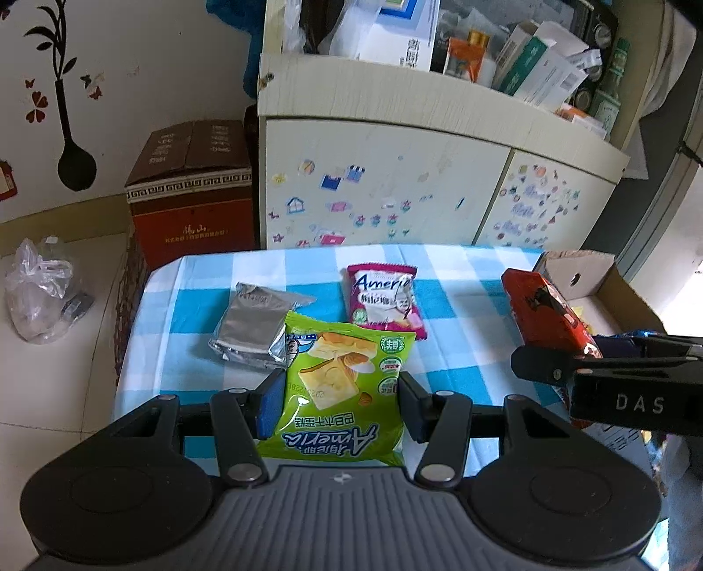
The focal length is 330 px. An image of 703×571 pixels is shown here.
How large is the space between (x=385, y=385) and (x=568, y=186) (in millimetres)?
414

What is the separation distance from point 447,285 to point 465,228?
0.093 meters

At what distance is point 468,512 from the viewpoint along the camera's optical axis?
48 millimetres

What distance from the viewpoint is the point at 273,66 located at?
8.11 inches

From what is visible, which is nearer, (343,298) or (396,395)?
(396,395)

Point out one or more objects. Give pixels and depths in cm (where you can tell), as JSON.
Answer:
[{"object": "cream cabinet", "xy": [396, 176], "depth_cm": 31.1}, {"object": "green cake packet", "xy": [340, 386], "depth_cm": 14.2}, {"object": "red-brown carton", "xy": [192, 193], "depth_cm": 44.6}, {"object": "clear plastic bag", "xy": [40, 294]}, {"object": "silver foil packet", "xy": [252, 329], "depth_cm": 24.5}, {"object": "blue-checked tablecloth", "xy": [448, 303], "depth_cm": 32.4}]

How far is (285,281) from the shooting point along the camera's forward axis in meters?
0.318

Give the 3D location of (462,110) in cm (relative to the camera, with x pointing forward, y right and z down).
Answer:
(26.2, 11.7, -18.6)

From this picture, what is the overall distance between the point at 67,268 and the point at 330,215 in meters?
0.529

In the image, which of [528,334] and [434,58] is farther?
[434,58]

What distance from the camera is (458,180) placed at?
327 mm

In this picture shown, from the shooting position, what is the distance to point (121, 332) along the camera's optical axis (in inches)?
20.68

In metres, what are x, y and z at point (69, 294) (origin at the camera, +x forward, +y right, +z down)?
(0.520, -0.583, -0.015)

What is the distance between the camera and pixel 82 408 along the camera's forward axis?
0.434 metres

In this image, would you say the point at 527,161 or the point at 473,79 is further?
the point at 527,161

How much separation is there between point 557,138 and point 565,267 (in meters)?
0.161

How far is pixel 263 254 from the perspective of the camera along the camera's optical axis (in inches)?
13.34

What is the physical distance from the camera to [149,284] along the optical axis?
297 millimetres
